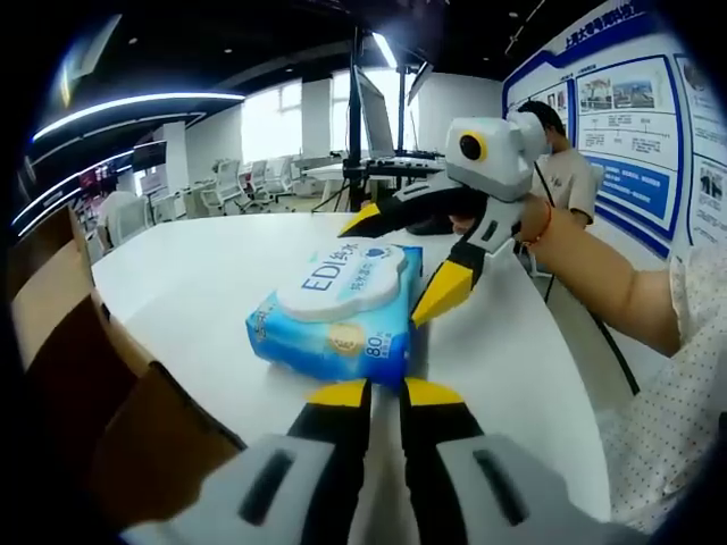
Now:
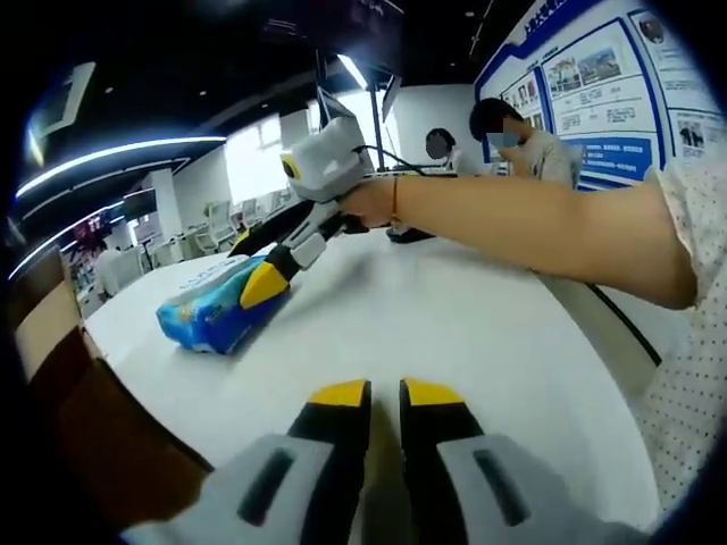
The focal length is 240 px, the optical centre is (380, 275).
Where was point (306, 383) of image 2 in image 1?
hidden
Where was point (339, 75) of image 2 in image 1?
[368, 51]
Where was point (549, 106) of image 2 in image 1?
[575, 119]
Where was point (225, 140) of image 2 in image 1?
[243, 99]
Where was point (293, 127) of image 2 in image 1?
[314, 95]
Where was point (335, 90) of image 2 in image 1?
[362, 65]
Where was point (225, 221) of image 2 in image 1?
[233, 180]
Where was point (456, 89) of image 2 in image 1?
[485, 83]
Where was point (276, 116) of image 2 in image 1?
[299, 81]
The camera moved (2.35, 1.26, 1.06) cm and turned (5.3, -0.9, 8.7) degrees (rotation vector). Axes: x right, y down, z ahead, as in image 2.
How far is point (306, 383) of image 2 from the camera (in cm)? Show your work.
In image 1: hidden, so can't triangulate
Depth ≈ 14.6 cm
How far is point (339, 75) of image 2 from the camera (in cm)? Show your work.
In image 1: (368, 51)
Lens distortion: too large to triangulate
Depth ≈ 275.4 cm
